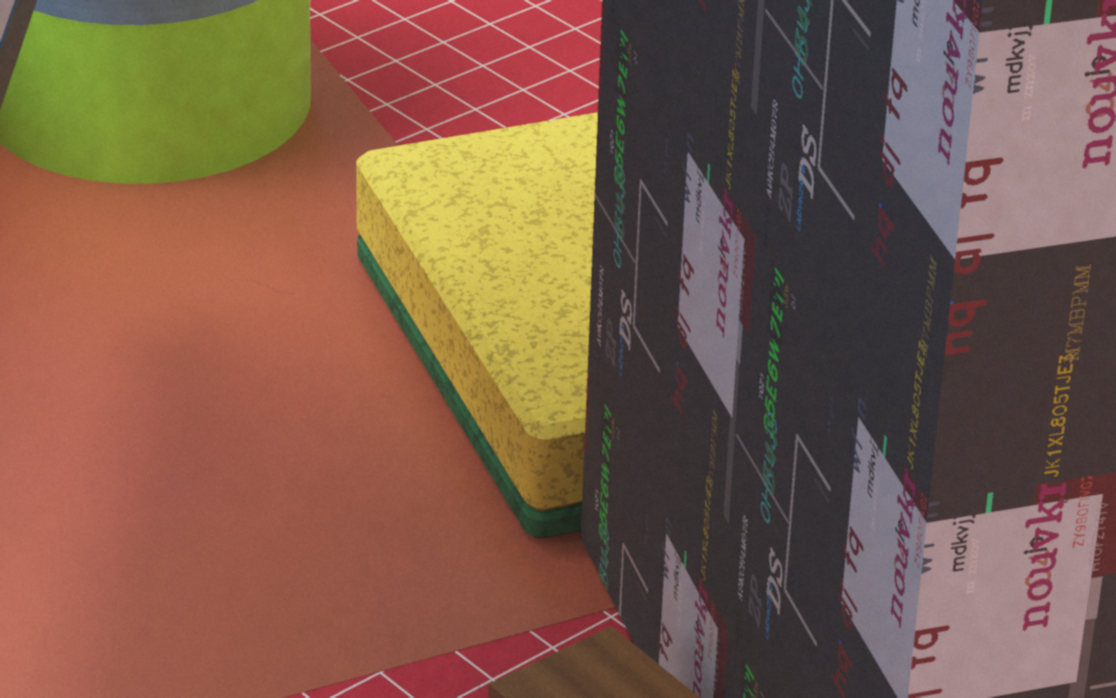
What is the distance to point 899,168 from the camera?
0.484 m

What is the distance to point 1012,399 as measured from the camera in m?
0.485

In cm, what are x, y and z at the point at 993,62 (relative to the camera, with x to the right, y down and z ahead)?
(5.6, -3.7, 45.3)

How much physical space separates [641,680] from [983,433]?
0.130 meters

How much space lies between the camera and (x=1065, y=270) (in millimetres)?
475

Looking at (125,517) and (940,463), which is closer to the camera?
(940,463)

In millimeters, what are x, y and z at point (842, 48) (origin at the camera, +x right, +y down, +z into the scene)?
(40, -43, 499)

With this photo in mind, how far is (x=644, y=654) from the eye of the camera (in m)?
0.607

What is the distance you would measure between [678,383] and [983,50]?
15.8 centimetres

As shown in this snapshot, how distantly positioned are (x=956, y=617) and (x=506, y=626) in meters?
0.164

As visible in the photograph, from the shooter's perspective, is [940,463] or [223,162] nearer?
[940,463]

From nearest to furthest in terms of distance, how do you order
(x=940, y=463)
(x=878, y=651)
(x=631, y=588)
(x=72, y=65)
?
(x=940, y=463) → (x=878, y=651) → (x=631, y=588) → (x=72, y=65)

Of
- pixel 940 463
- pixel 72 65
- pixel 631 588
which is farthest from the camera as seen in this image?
pixel 72 65

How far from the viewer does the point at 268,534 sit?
676 mm

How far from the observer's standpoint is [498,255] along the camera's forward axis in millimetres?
713

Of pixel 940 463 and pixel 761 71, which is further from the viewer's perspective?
pixel 761 71

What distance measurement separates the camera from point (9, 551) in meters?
0.669

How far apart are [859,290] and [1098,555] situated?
0.051m

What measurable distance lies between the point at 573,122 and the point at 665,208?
16.8cm

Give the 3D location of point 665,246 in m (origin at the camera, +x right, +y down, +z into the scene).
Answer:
(0.018, -0.017, 0.595)

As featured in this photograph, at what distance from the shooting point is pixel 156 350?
72.7 cm

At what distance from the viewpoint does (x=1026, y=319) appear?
478 mm

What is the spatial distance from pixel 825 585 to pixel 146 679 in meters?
0.154
